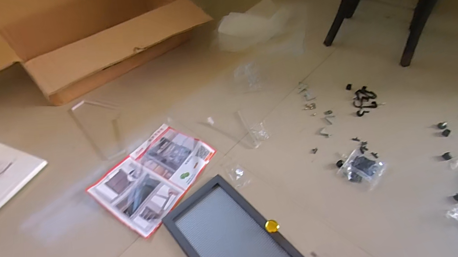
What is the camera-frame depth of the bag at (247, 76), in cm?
88.1
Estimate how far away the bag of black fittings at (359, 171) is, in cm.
63.6
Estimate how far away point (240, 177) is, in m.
0.642
